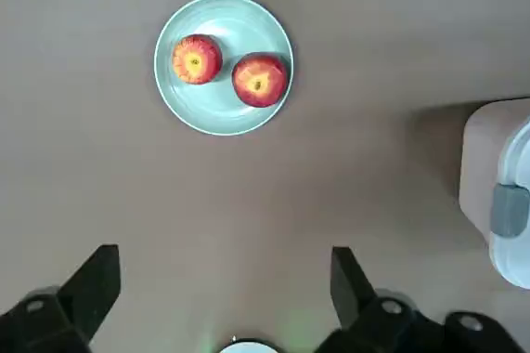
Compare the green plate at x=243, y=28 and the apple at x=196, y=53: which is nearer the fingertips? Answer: apple
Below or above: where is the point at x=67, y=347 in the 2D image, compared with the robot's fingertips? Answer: below
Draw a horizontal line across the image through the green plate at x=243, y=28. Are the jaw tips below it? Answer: yes
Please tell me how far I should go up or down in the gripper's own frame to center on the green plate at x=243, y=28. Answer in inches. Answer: up by 6.2
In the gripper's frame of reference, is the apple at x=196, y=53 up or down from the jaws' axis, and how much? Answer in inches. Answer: up by 4.6
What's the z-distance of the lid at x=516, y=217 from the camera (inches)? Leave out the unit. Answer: 16.0
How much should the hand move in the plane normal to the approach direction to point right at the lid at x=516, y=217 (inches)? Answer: right by 12.3 / down by 2.9
